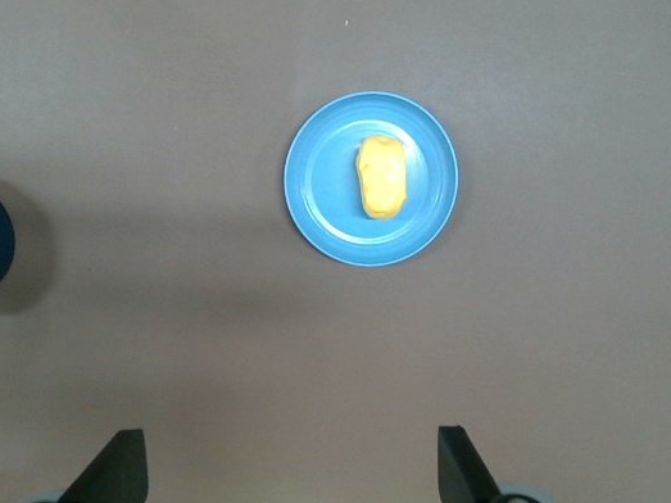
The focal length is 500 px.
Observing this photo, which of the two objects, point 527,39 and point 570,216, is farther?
point 570,216

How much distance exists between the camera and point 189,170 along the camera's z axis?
58.7cm

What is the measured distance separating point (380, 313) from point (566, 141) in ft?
0.966

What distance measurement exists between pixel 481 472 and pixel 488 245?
0.503 m

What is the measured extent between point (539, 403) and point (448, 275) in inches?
8.16

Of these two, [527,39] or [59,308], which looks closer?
[527,39]

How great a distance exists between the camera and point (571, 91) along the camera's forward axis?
56.2 centimetres

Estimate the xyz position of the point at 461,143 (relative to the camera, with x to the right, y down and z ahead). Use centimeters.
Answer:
(14.5, -12.5, 57.5)

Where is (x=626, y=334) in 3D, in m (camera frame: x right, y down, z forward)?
(0.358, 0.102, 0.613)

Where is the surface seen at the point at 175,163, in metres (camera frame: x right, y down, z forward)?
(-0.191, -0.104, 0.585)

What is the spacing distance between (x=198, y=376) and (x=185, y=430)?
7.9 cm

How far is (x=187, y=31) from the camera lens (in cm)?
55.7

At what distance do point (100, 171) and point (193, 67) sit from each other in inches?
6.57

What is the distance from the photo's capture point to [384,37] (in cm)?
55.5

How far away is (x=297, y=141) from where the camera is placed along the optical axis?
0.561 metres

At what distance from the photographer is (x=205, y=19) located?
555 millimetres

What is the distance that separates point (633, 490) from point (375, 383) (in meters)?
0.371

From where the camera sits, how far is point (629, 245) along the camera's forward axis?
593mm

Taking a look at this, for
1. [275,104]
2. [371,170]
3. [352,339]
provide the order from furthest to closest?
1. [352,339]
2. [275,104]
3. [371,170]

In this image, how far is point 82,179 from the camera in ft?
1.938

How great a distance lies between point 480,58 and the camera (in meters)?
0.557

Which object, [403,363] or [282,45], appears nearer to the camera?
[282,45]

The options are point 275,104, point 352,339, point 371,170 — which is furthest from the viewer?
point 352,339
